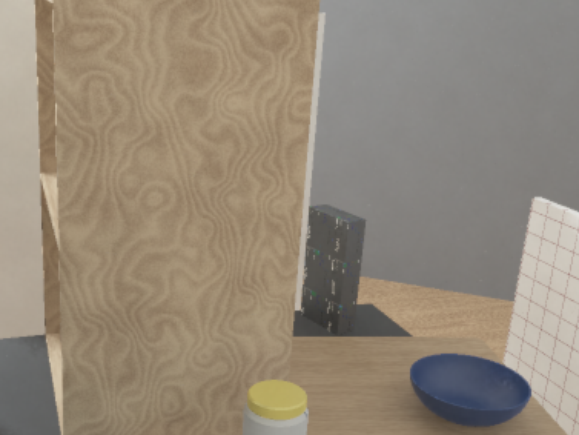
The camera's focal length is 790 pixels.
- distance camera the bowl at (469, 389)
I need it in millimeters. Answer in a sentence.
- Relative to the camera, the bowl at (469, 389) sits at a depth of 1113 mm.
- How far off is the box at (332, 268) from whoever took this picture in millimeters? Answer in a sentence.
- The z-distance from the camera to the box at (332, 268) is 1269 mm.
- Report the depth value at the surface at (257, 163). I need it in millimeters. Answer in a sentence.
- The camera is separated from the surface at (257, 163) by 866 mm.
